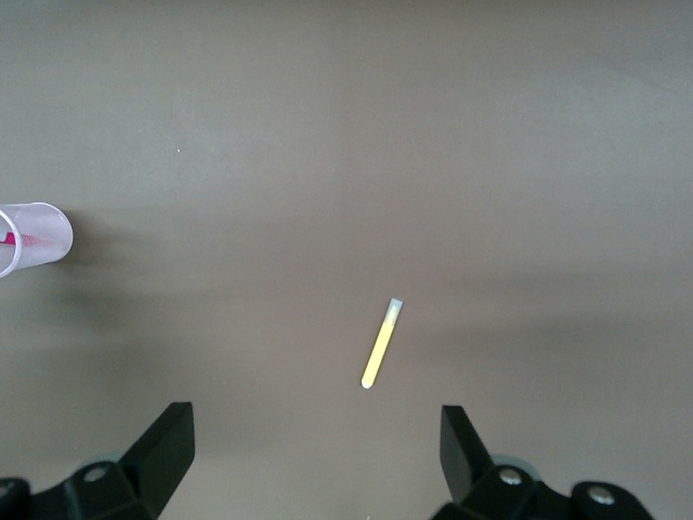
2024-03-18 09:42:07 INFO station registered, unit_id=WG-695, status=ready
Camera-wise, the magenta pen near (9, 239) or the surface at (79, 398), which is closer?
The magenta pen near (9, 239).
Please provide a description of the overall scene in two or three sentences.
The photograph shows a plain greyish surface with a slender yellow object, pale at one end, lying near the middle. A whitish, translucent cup-like container with something pink inside is partly visible at the left edge. Two black gripper fingers extend into view from the bottom.
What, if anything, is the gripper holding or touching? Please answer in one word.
Nothing
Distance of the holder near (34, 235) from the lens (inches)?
Roughly 19.3 inches.
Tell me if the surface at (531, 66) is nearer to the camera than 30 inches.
Yes.
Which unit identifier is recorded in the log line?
The recorded unit identifier is WG-695.
